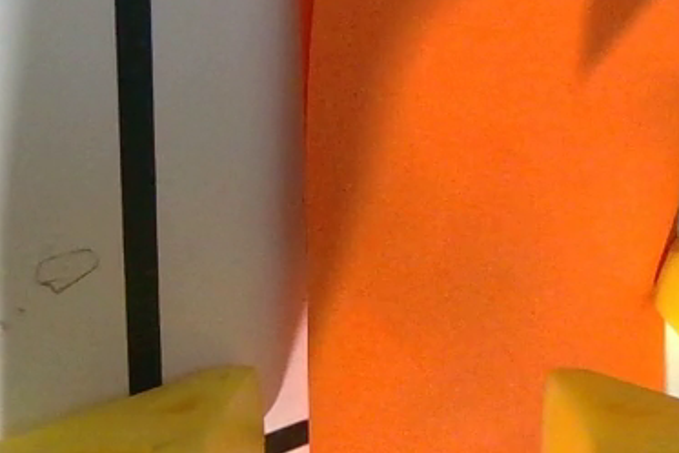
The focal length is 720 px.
**Question:** Give the fingertip-relative position of the paper at (499,155), gripper frame. Give it in cm. Digits only. Positive means left and down and forward.
**Answer:** [-1.6, -2.0, +3.2]

